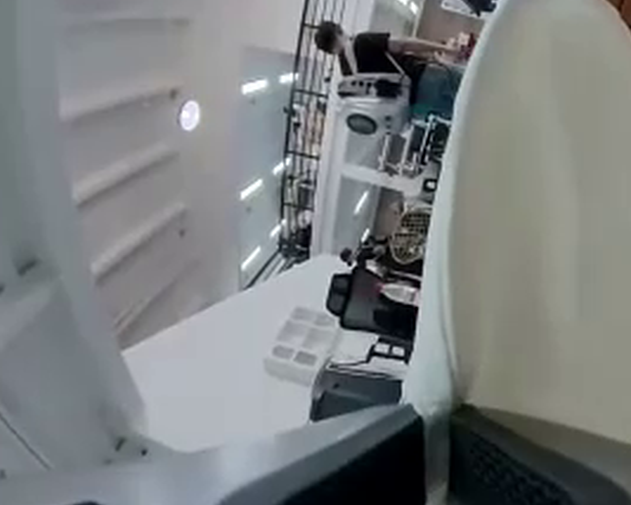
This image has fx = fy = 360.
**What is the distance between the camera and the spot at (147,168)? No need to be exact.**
Estimated at 226 in.

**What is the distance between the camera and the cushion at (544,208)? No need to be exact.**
Estimated at 4 in.

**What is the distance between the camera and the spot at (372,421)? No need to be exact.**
Estimated at 4 in.

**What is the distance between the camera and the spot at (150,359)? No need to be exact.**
Estimated at 159 in.

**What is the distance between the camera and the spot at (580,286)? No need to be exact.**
Estimated at 4 in.

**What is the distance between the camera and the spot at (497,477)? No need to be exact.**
Estimated at 3 in.

